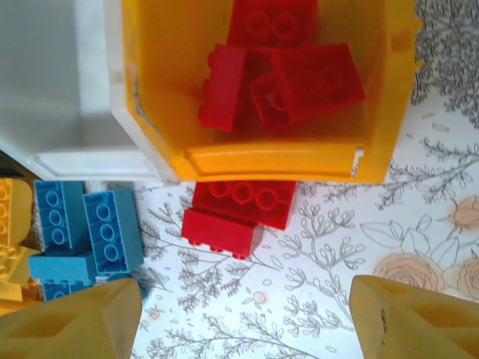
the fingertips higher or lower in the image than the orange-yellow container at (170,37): lower
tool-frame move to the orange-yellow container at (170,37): 4.0 cm left; 7.5 cm up; 10.9 cm forward
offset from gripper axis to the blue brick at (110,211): 10.0 cm left; 4.3 cm down
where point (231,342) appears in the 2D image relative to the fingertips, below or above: below
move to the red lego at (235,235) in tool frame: 0.4 cm left; 3.6 cm down; 7.9 cm forward
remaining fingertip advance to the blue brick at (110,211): 12.1 cm
